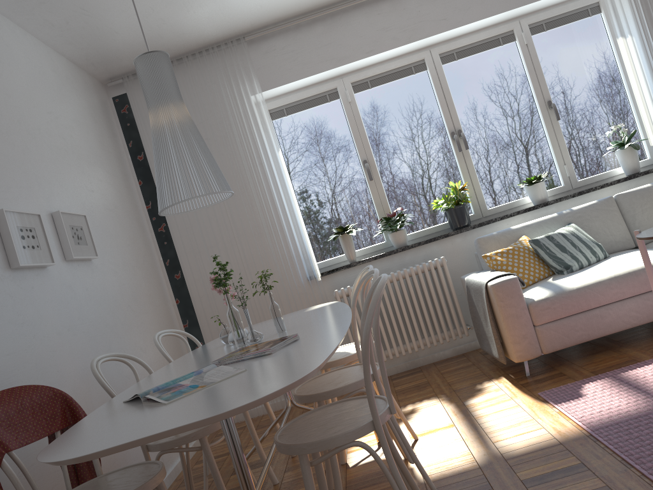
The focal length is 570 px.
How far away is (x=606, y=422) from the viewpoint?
2.39 meters

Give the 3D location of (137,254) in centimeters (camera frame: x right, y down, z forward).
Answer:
(-138, 0, 412)

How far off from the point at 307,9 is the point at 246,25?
49 centimetres

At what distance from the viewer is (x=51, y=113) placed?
346 cm

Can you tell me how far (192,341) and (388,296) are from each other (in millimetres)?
1617

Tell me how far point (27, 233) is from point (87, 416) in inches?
50.3

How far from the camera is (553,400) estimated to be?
2.81 m

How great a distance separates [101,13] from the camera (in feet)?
11.6

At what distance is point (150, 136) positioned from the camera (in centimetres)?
445

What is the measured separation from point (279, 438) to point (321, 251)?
117 inches

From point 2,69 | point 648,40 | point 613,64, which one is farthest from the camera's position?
point 613,64

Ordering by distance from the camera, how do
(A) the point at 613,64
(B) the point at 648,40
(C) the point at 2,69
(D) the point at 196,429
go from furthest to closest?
1. (A) the point at 613,64
2. (B) the point at 648,40
3. (C) the point at 2,69
4. (D) the point at 196,429

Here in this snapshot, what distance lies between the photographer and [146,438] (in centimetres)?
124

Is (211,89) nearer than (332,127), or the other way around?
(211,89)

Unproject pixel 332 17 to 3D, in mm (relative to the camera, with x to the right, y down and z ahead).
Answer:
(48, -1877, 4474)

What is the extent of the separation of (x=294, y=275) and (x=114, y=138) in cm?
176

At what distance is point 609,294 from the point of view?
3.27 m

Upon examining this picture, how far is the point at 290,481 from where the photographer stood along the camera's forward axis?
2.88 metres

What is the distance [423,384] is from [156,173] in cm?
252

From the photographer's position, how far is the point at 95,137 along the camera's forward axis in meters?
4.02

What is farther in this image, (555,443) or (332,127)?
(332,127)

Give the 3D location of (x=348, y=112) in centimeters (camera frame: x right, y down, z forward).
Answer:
(18, -118, 469)

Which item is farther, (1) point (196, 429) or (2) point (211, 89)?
(2) point (211, 89)
